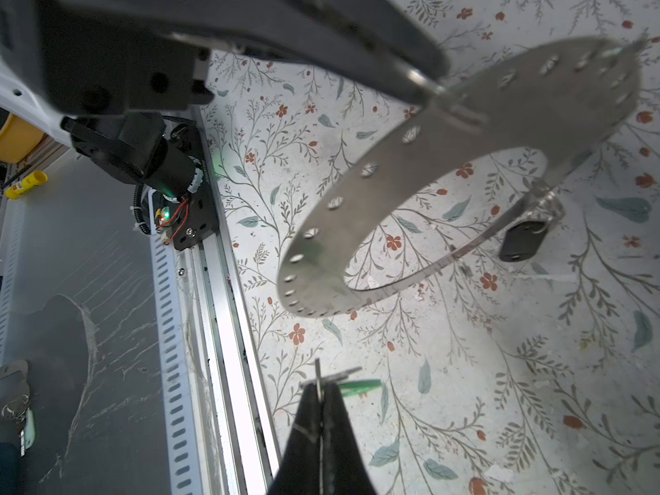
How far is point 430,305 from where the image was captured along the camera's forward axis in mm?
254

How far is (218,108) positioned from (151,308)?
0.993ft

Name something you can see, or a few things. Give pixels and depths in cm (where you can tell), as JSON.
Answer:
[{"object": "keyring", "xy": [345, 222]}, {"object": "key", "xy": [521, 243]}, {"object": "table", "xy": [499, 385], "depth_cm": 22.1}]

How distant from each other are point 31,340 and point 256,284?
421 millimetres

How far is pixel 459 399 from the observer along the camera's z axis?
0.745 feet

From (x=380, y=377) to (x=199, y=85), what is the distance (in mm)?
241

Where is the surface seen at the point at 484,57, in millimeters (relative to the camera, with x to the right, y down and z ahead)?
(168, -195, 305)

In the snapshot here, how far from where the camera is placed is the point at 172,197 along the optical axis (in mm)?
390

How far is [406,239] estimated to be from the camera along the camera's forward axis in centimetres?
27.8

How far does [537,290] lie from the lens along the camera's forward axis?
0.753 ft

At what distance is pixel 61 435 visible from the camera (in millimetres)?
358

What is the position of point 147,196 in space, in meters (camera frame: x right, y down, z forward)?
(-0.297, -0.077, 0.441)

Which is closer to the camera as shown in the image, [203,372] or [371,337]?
[371,337]

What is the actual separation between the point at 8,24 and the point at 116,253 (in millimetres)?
447

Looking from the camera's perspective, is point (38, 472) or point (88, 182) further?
point (88, 182)

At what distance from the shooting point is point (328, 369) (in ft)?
0.88

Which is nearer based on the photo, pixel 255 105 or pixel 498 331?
pixel 498 331

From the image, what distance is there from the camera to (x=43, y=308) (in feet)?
1.48
